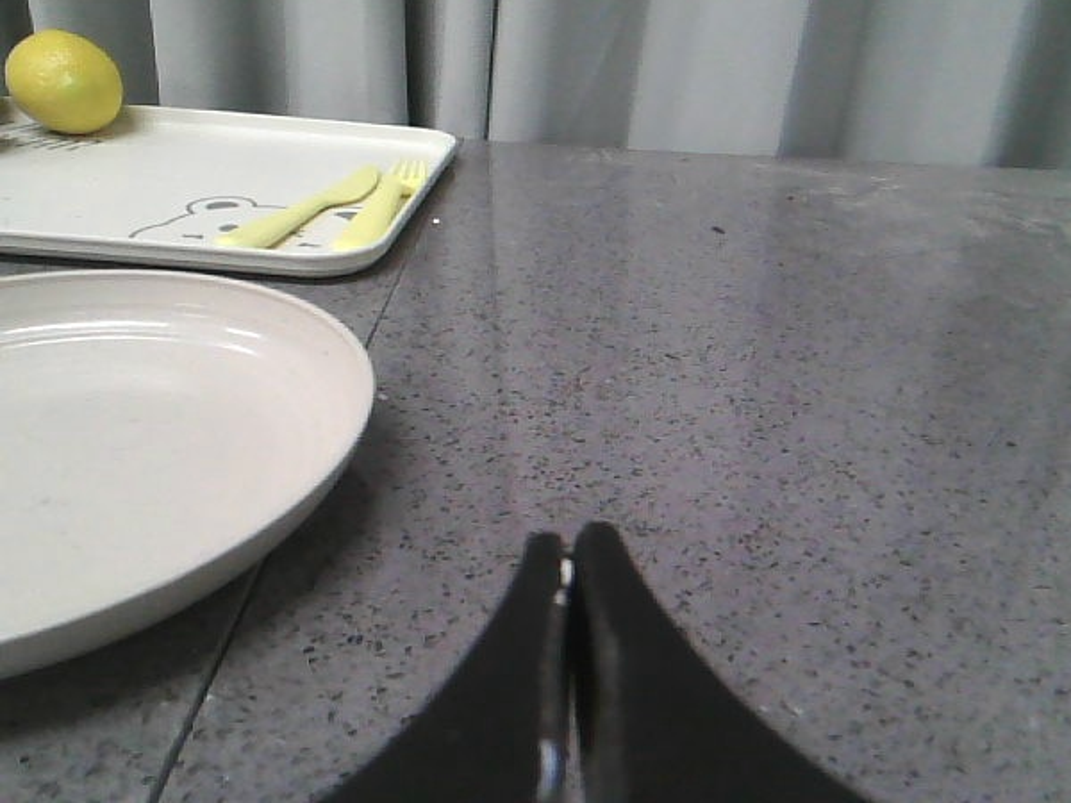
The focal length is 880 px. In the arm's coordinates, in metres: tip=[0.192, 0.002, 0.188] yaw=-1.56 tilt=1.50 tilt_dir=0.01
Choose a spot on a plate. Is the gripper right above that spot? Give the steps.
Plate: pixel (145, 429)
Going straight down, the gripper lands: below the picture
Error right in the picture ~ -0.140 m
Error up in the picture ~ 0.157 m
Picture right, in the arm's axes = (cos(yaw), sin(yaw)) = (cos(-1.56), sin(-1.56)) = (0.011, -1.000)
Picture up, in the arm's axes = (-sin(yaw), cos(yaw)) = (1.000, 0.011)
Move = error right * picture right + error up * picture up = -0.140 * (0.011, -1.000) + 0.157 * (1.000, 0.011) = (0.155, 0.142) m
New position = tip + move = (0.192, 0.002) + (0.155, 0.142) = (0.347, 0.144) m
Distance to move = sqrt(0.155**2 + 0.142**2) = 0.210 m
Lined up (within 0.02 m)? 0.210 >= 0.02, so no
